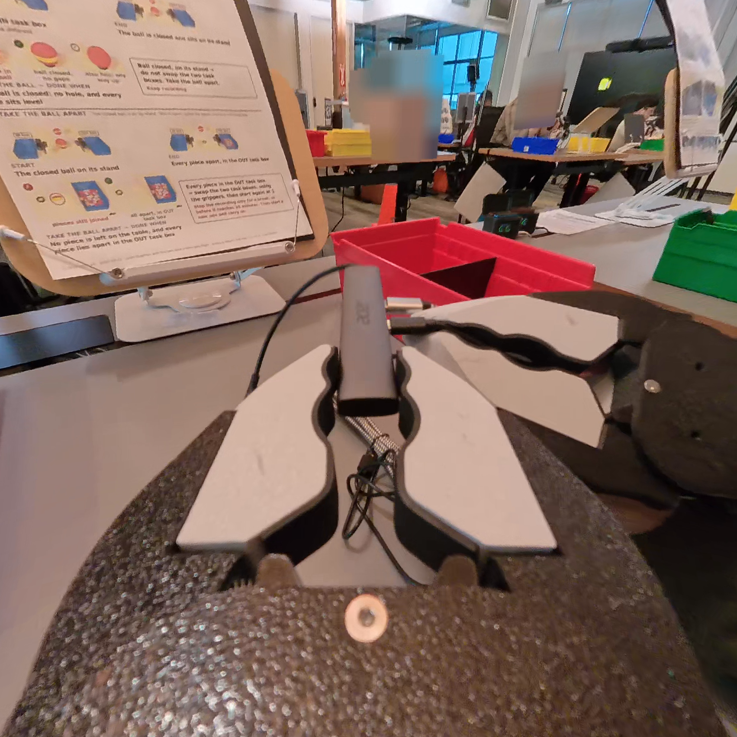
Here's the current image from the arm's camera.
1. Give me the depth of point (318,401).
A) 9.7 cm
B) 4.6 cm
A
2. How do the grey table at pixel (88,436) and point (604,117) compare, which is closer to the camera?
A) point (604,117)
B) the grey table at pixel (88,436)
B
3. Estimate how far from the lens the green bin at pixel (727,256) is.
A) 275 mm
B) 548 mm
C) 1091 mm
B
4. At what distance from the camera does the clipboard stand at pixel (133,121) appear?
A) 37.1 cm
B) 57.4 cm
A
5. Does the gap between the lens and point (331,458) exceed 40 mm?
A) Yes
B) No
A
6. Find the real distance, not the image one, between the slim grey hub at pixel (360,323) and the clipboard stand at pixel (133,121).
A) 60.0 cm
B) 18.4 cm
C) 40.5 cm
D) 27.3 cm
C
